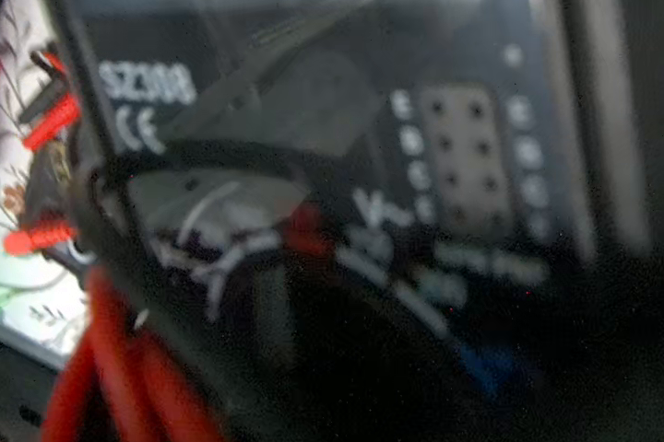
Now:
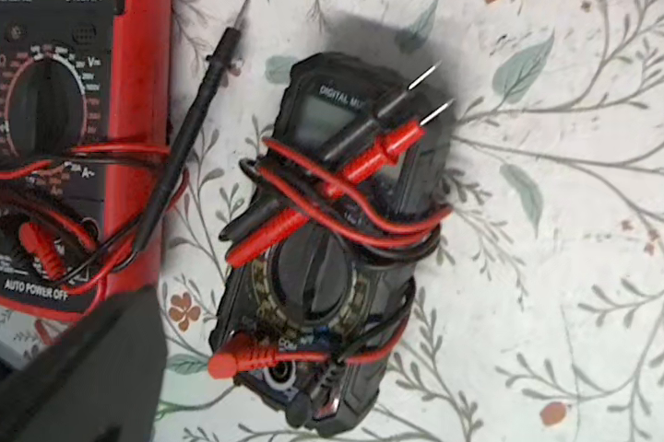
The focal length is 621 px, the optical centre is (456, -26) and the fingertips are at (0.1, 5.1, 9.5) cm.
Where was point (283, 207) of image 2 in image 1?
[65, 90]
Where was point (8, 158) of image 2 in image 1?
out of view
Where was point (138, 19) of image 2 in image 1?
out of view
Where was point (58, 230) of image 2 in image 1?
out of view
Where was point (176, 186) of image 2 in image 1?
out of view
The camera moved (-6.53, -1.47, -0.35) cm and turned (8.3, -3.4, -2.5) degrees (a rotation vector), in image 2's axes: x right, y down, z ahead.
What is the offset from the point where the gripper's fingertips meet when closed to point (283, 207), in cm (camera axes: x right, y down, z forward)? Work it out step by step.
Same point in image 1: (65, 90)
Lens distortion: small
Without the rotation = (65, 90) rotated by (-8.3, 3.4, 2.5) degrees = (95, 164)
Disparity in x = 95 - 283 = -188 px
Pixels from centre = 95 - 456 = -361 px
Depth = (focal length * move right - pixels from centre * move ahead) / disparity = (621 * (-6.53) - (-361) * (-0.35)) / (-188) = (-4055.13 - 126.35) / (-188) = -4181.48 / (-188) = 22.2 cm
Right of the camera ≈ -6.2 cm
Down from the camera ≈ 7.8 cm
From the fingertips = (right, down, depth) - fingertips = (-6.2, 7.8, 22.2) - (0.1, 5.1, 9.5) = (-6.3, 2.7, 12.7) cm
Between the fingers? no
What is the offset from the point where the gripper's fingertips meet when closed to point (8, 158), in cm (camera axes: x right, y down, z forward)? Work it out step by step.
Same point in image 1: out of view, so can't triangulate
Depth by eye ≈ 27.2 cm
Right of the camera ≈ -19.6 cm
Down from the camera ≈ 7.6 cm
From the fingertips = (right, down, depth) - fingertips = (-19.6, 7.6, 27.2) - (0.1, 5.1, 9.5) = (-19.7, 2.5, 17.7) cm
Between the fingers? no
